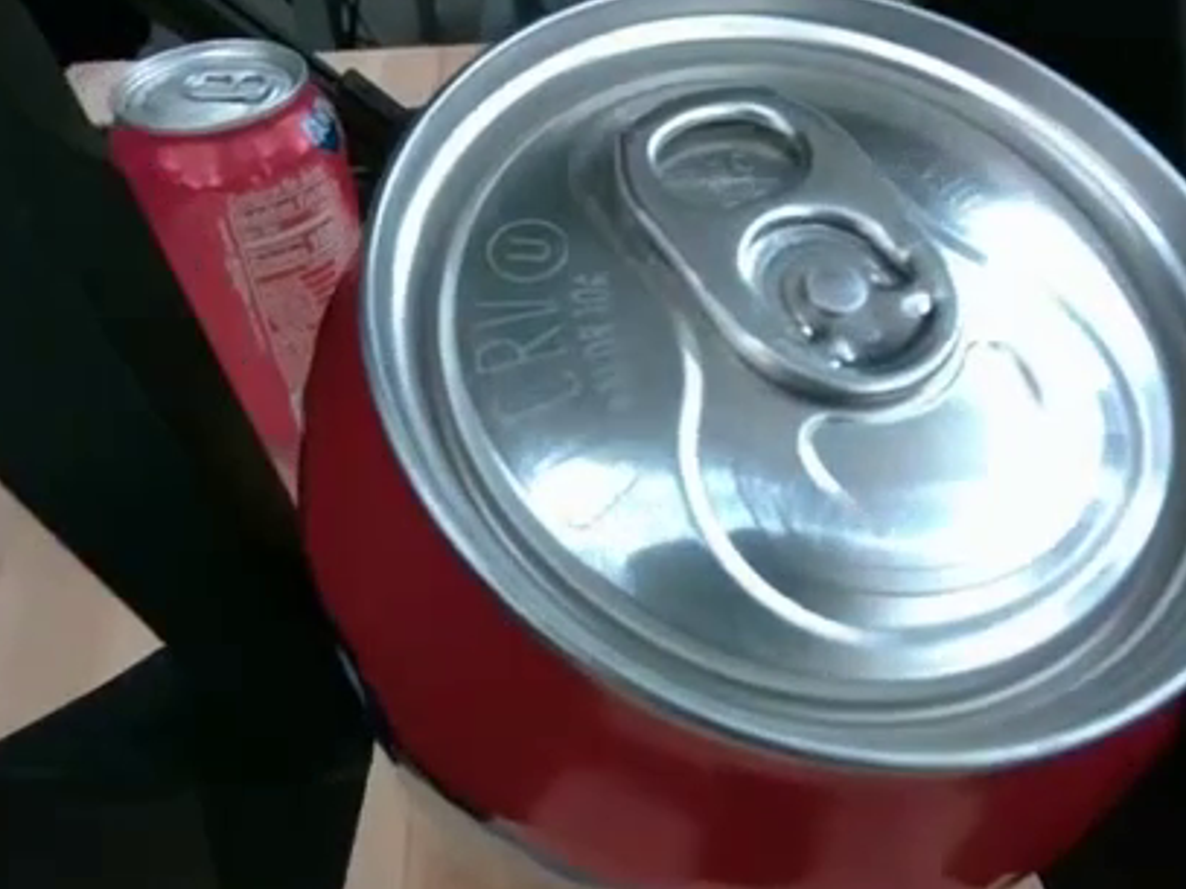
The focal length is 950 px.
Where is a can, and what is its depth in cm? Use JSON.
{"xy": [799, 450], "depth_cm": 5.6}
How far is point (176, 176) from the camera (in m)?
0.249
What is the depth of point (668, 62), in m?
0.070
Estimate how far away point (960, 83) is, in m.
0.071
